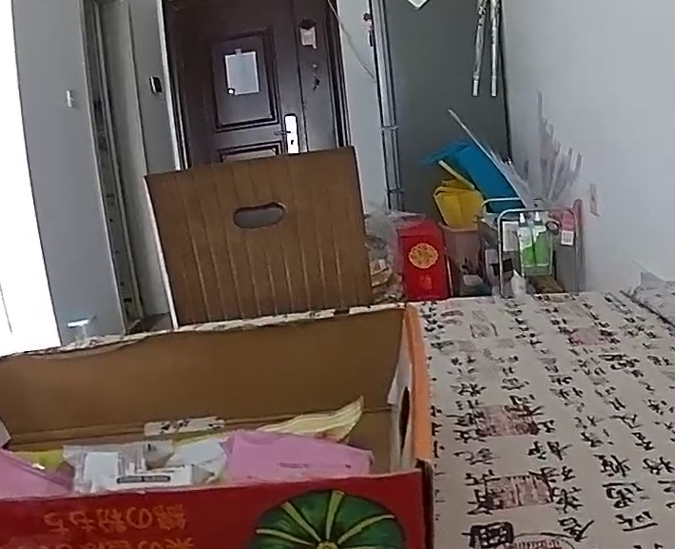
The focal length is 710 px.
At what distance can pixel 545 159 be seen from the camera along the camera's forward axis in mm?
2430

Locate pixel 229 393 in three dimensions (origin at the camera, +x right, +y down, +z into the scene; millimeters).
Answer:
(-72, 77, 462)

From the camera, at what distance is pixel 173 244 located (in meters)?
1.25

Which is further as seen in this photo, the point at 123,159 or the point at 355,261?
the point at 123,159

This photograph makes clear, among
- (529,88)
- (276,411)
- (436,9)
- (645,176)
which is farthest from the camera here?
(436,9)

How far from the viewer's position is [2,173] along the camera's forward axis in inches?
105.22

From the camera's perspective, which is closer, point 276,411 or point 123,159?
point 276,411

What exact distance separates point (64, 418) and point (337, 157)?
93.3 cm

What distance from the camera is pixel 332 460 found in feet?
0.97

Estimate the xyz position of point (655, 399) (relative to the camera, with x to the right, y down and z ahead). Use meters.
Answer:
(0.212, 0.075, 0.434)

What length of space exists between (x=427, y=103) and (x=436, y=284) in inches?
53.01

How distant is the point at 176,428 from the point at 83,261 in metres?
2.91

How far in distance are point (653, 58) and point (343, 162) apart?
2.313ft

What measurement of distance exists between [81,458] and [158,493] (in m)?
0.12

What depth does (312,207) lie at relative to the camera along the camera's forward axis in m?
1.31

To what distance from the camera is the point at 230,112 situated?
4777 millimetres

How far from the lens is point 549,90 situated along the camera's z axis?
229.1cm

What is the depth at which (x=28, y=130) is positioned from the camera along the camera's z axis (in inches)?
106.21

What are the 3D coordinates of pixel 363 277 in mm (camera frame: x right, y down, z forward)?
(48, 5, 1316)

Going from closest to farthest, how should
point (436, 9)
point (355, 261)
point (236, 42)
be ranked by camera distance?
point (355, 261) < point (436, 9) < point (236, 42)

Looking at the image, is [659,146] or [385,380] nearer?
[385,380]

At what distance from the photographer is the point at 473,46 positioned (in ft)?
9.78

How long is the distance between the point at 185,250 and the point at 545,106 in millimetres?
1577
